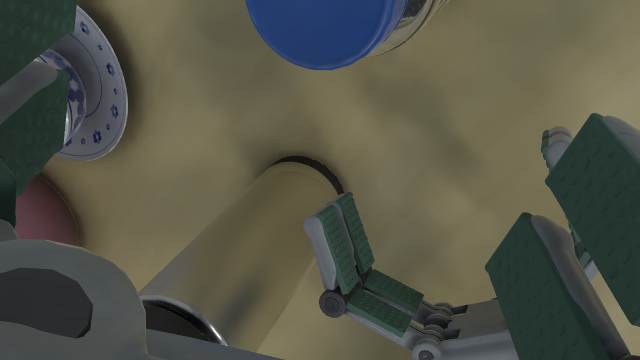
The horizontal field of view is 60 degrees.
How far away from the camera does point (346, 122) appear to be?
0.424 m

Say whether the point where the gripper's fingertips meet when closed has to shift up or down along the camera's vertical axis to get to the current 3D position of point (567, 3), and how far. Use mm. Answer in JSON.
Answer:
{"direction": "up", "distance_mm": 95}

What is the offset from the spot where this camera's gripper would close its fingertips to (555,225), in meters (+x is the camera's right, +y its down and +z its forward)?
(0.059, 0.023, 0.009)

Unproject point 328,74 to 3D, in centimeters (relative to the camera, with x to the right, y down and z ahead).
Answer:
(0.6, -7.9, 41.2)

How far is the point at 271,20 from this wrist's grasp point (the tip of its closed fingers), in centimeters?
11.6

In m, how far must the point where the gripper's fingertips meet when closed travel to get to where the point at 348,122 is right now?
0.297

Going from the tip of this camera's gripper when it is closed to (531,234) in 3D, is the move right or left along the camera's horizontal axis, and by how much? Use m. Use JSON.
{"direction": "right", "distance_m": 0.052}

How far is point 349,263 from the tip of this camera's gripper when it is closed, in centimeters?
18.8

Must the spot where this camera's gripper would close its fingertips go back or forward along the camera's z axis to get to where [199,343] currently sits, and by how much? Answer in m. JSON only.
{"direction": "back", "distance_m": 0.084}

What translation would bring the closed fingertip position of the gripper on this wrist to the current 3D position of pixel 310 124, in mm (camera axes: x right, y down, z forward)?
(-7, -32, 307)

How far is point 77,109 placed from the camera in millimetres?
461

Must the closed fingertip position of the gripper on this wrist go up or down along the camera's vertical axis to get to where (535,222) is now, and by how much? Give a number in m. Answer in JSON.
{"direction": "down", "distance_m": 0.022}

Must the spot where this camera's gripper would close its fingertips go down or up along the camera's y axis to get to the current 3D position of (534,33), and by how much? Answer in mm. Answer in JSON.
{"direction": "up", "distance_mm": 81}

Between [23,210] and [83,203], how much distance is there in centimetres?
5.9

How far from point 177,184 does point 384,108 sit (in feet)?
0.711

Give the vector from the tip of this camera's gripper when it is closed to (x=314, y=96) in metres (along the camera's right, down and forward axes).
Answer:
(-0.004, -0.052, 0.295)

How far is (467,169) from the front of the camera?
405mm

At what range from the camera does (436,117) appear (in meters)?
0.396

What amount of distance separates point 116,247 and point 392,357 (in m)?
0.306

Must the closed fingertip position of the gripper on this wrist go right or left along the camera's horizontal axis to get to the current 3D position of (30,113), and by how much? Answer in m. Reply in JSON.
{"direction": "left", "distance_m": 0.056}
